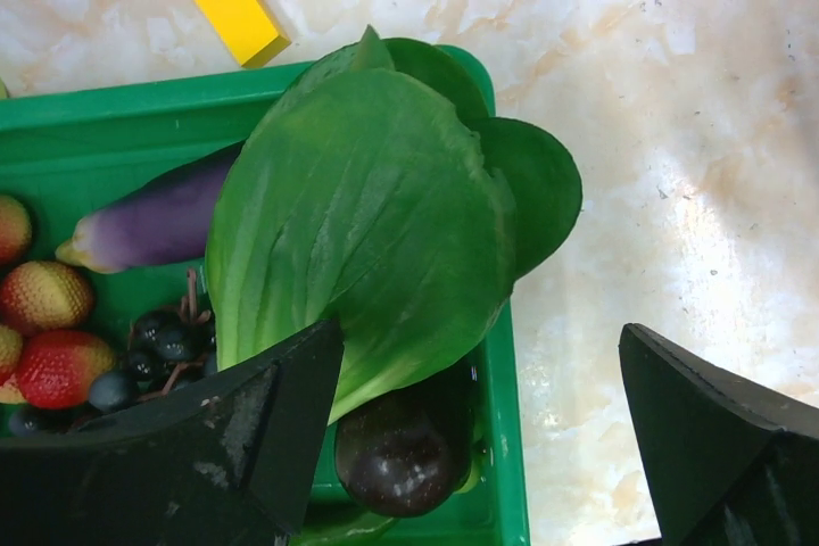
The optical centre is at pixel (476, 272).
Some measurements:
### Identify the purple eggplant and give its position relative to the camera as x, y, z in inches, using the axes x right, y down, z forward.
(-5.9, -0.8, 8.6)

